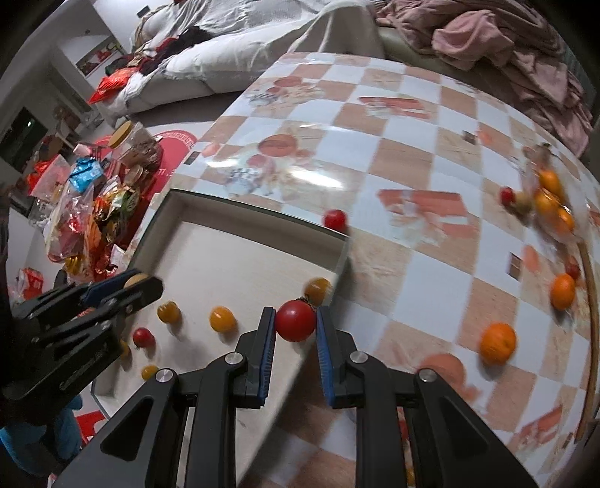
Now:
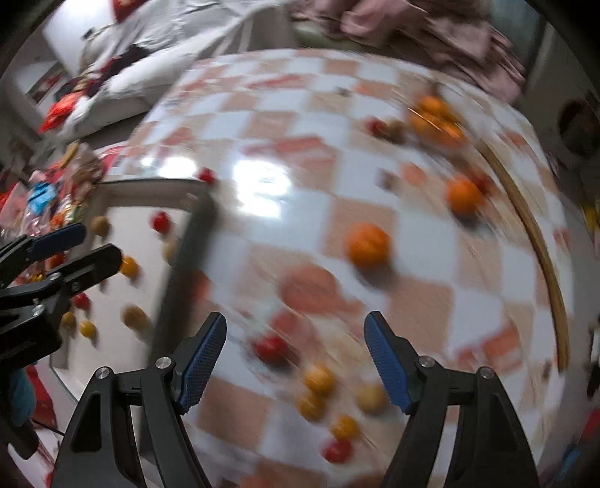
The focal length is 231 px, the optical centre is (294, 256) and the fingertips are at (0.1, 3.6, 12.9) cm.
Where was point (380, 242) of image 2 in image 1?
[511, 342]
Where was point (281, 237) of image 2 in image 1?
[423, 320]
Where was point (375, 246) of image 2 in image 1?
[507, 346]
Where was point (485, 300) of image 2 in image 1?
[552, 384]
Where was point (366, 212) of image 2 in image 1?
[495, 299]
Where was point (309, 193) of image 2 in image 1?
[451, 268]
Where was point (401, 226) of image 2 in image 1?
[518, 317]
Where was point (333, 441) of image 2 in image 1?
out of view
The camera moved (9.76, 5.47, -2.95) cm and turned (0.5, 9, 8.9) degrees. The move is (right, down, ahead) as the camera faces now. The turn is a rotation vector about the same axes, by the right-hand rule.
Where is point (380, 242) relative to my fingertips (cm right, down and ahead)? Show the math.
Same point in image 1: (511, 342)
Lens distortion: too large to triangulate
Estimated depth ≈ 16.3 cm
Right of the camera ≈ 6.4 cm
Down from the camera ≈ -1.0 cm
From the fingertips = (right, down, depth) − fingertips = (6.4, -1.0, 16.3) − (0.1, 3.6, 12.9) = (6.3, -4.6, 3.4) cm
Would closing now pinch that exact spot? no
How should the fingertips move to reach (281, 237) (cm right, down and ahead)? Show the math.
Same point in image 1: (423, 320)
Lens distortion: too large to triangulate
Estimated depth ≈ 20.7 cm
Right of the camera = (x − centre x) × depth ÷ focal length = (281 − 294) × 20.7 ÷ 231 = -1.2 cm
Down from the camera = (y − centre y) × depth ÷ focal length = (237 − 256) × 20.7 ÷ 231 = -1.7 cm
From the fingertips = (right, down, depth) − fingertips = (-1.2, -1.7, 20.7) − (0.1, 3.6, 12.9) = (-1.3, -5.3, 7.8) cm
Would closing now pinch that exact spot? no
